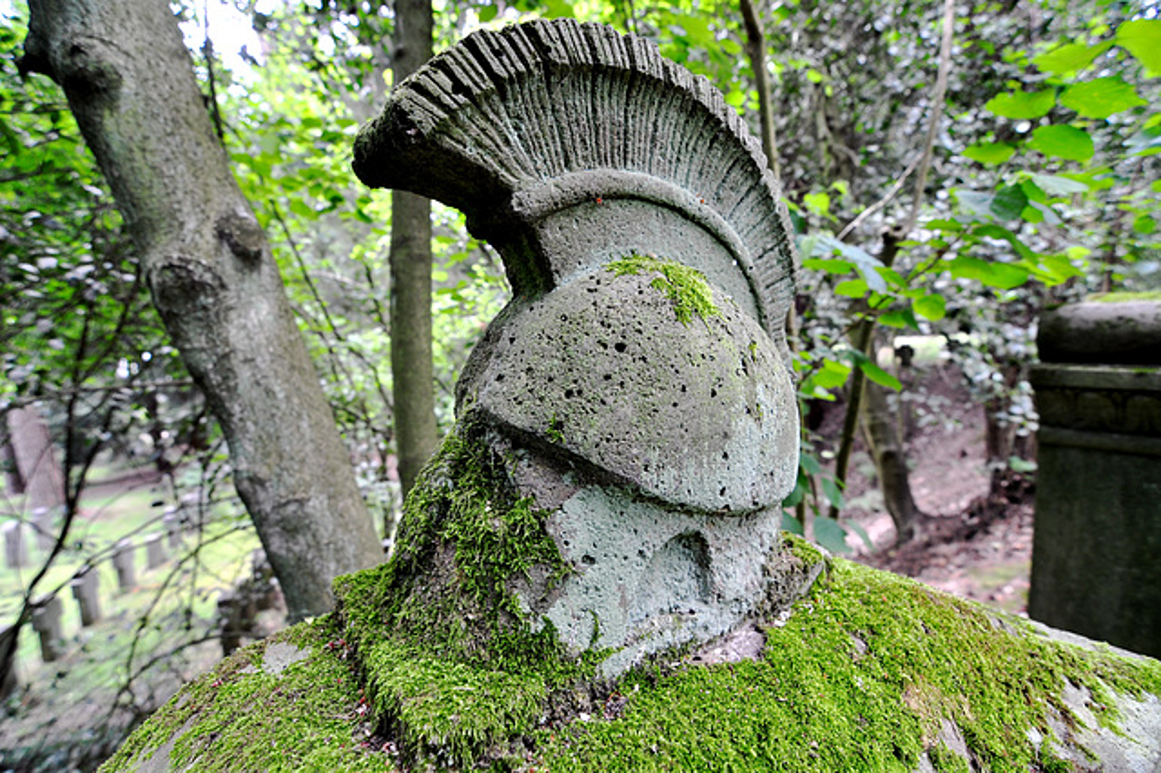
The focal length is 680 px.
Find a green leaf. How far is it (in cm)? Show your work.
Pixel: (1102, 97)
Edges: (1060, 98), (1143, 100)
Apparent span = √((1143 − 1060)² + (100 − 98)²) = 83 px
Physical span ≈ 8.1 cm
Distance from the camera = focal length × physical span / apparent span = 680 × 8.1 / 83 = 66.4 cm
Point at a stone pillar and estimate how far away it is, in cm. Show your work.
Pixel: (1102, 474)
Edges: (1098, 300), (1102, 637)
Apparent span = √((1102 − 1098)² + (637 − 300)²) = 337 px
Physical span ≈ 50.6 cm
Distance from the camera = focal length × physical span / apparent span = 680 × 50.6 / 337 = 102.1 cm
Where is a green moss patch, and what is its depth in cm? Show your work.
Pixel: (672, 285)
Edges: (621, 258), (717, 311)
Apparent span = √((717 − 621)² + (311 − 258)²) = 110 px
Physical span ≈ 9.2 cm
Distance from the camera = focal length × physical span / apparent span = 680 × 9.2 / 110 = 56.9 cm
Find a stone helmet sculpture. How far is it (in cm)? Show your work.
Pixel: (615, 298)
Edges: (523, 26), (724, 625)
Apparent span = √((724 − 523)² + (625 − 26)²) = 632 px
Physical span ≈ 51.6 cm
Distance from the camera = focal length × physical span / apparent span = 680 × 51.6 / 632 = 55.5 cm
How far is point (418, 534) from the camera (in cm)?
55.1
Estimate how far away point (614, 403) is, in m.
0.524
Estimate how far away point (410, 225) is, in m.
1.013
